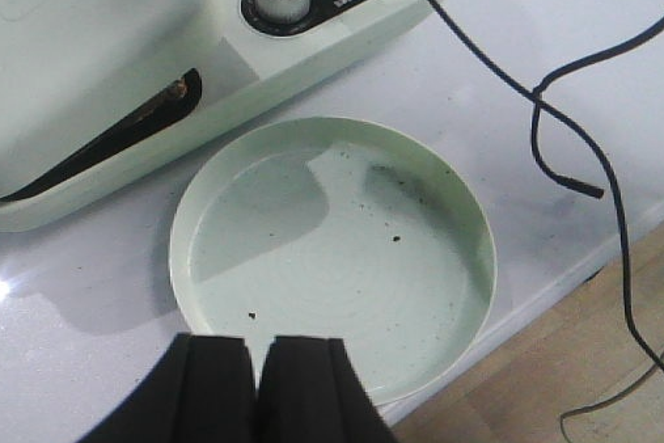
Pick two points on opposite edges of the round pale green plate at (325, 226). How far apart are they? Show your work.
True span ≈ 18.3 cm
Edge pixels: (179, 206), (490, 297)
Apparent span = √((490 - 179)² + (297 - 206)²) = 324 px
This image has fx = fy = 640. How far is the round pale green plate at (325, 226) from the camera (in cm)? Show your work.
Depth = focal length · true span / apparent span = 640 · 18.3 / 324 = 36.1 cm
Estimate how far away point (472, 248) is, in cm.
37.6
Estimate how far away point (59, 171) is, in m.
0.34
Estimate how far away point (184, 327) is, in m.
0.37
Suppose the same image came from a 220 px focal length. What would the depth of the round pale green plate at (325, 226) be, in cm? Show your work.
Depth = focal length · true span / apparent span = 220 · 18.3 / 324 = 12.4 cm
